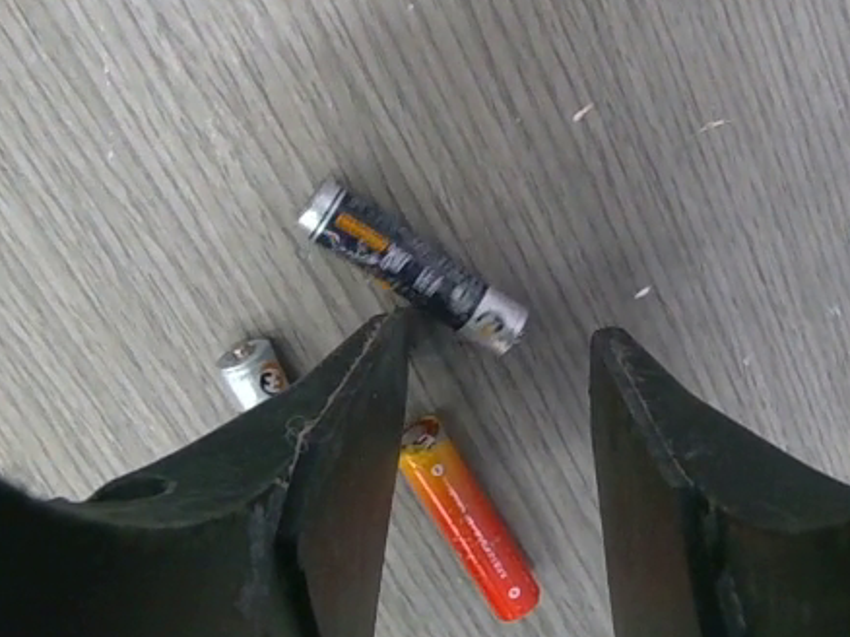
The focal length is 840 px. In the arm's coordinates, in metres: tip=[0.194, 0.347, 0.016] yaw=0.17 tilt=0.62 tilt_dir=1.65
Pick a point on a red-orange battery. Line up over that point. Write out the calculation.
Red-orange battery: at (447, 486)
Going straight down, the gripper lands at: (493, 337)
Error right in the picture ≈ -0.009 m
Error up in the picture ≈ -0.027 m
Picture right, in the arm's axes = (cos(yaw), sin(yaw)) = (cos(0.17), sin(0.17)) = (0.986, 0.169)
Picture up, in the arm's axes = (-sin(yaw), cos(yaw)) = (-0.169, 0.986)
Move = error right · picture right + error up · picture up = -0.009 · (0.986, 0.169) + (-0.027) · (-0.169, 0.986) = (-0.004, -0.028) m
Target = tip + move = (0.194, 0.347) + (-0.004, -0.028) = (0.190, 0.319) m
Distance to move = √((-0.004)² + (-0.028)²) = 0.028 m
Lined up before the move (within 0.02 m)? 0.028 ≥ 0.02, so no
